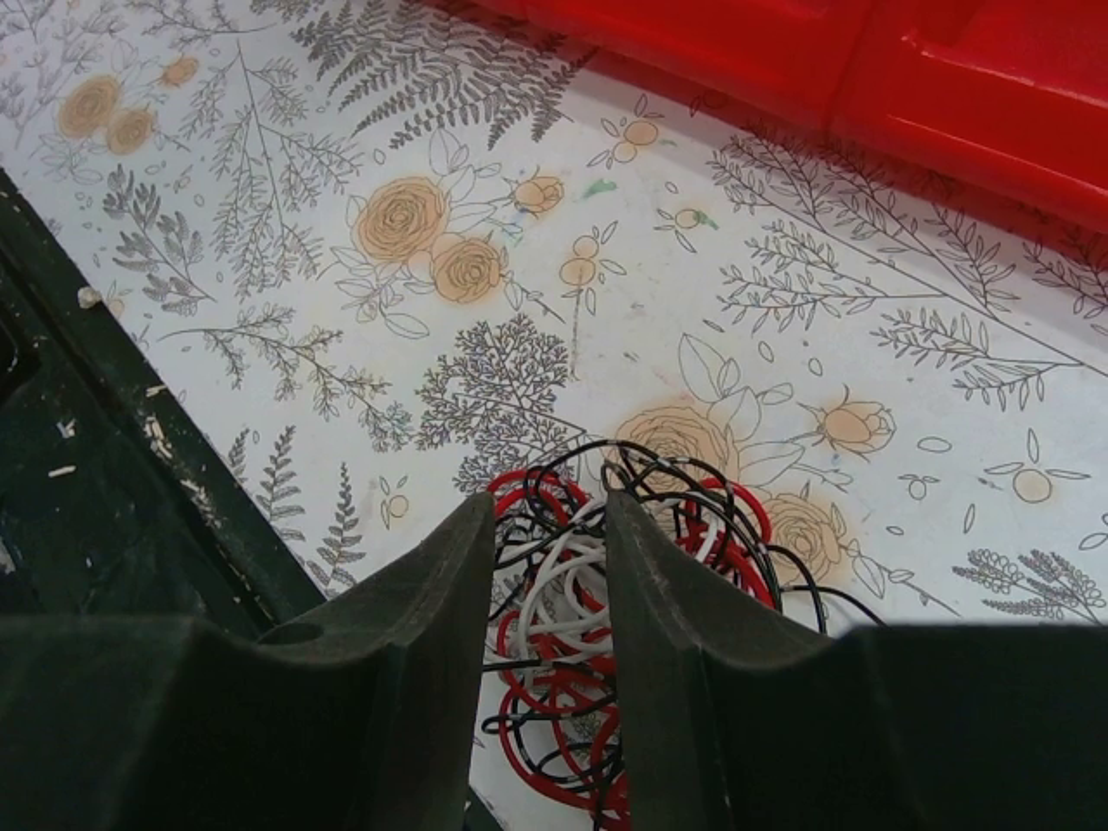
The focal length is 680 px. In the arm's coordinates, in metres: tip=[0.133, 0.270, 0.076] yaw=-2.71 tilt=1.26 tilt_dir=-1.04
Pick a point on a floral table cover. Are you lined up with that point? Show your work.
Floral table cover: at (521, 225)
Spot straight below the gripper: (590, 546)
Error right in the image ≈ -0.028 m
Error up in the image ≈ 0.123 m
Image right, in the arm's axes = (cos(yaw), sin(yaw)) = (cos(-2.71), sin(-2.71)) = (-0.908, -0.418)
Image up, in the arm's axes = (-sin(yaw), cos(yaw)) = (0.418, -0.908)
Move = error right × image right + error up × image up = -0.028 × (-0.908, -0.418) + 0.123 × (0.418, -0.908) = (0.077, -0.100) m
New position = tip + move = (0.133, 0.270) + (0.077, -0.100) = (0.210, 0.170) m
Length of the move = √(0.077² + (-0.100)²) = 0.126 m
Lined up (within 0.02 m)? 0.126 ≥ 0.02, so no
